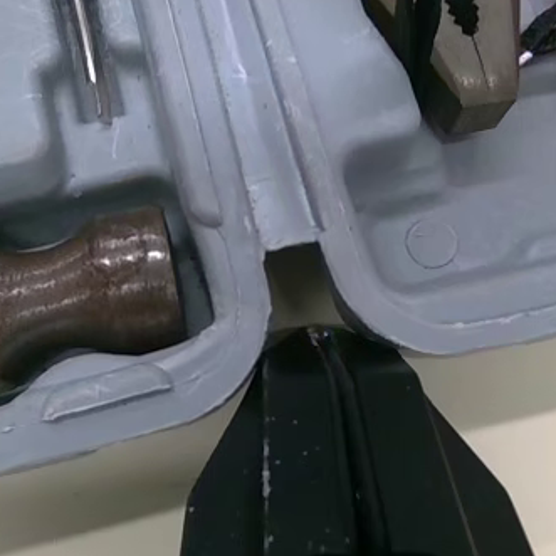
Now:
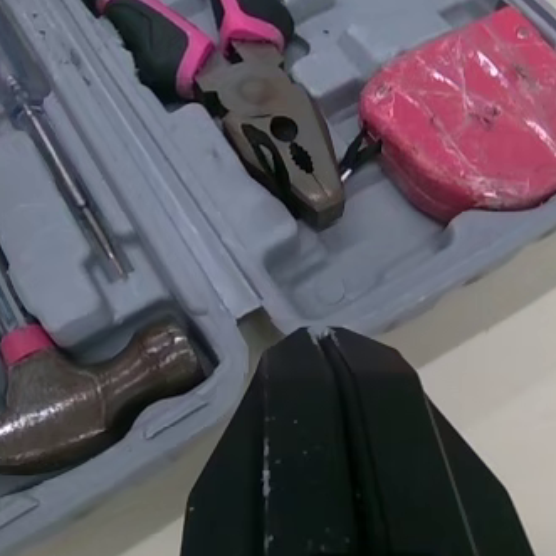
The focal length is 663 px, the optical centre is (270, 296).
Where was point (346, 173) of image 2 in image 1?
[524, 58]
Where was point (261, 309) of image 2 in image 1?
[314, 247]
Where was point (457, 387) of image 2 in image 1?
out of view
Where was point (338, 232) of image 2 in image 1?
[475, 153]
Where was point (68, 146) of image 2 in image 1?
out of view
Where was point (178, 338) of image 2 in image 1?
[156, 254]
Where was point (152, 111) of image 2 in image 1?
out of view
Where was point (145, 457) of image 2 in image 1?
[36, 448]
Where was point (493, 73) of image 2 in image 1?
out of view
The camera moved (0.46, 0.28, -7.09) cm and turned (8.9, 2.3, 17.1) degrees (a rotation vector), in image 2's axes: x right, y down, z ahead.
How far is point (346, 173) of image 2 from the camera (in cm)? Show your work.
In image 1: (524, 58)
Lens distortion: small
Without the rotation = (524, 58) rotated by (-8.9, -2.3, -17.1) degrees = (422, 114)
Disparity in x = 422 - 346 = 76 px
Pixels from centre = 422 - 270 = 152 px
Depth = (focal length × move right - pixels from centre × move ahead) / disparity = (663 × 0.46 - 152 × (-7.09)) / 76 = (304.98 - (-1077.68)) / 76 = 1382.66 / 76 = 18.2 cm
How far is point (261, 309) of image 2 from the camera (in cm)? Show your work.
In image 1: (314, 247)
Lens distortion: small
Without the rotation = (314, 247) rotated by (-8.9, -2.3, -17.1) degrees = (287, 342)
Disparity in y = 342 - 309 = 33 px
Pixels from centre = 342 - 296 = 46 px
Depth = (focal length × move down - pixels from centre × move ahead) / disparity = (663 × 0.28 - 46 × (-7.09)) / 33 = (185.64 - (-326.14)) / 33 = 511.78 / 33 = 15.5 cm
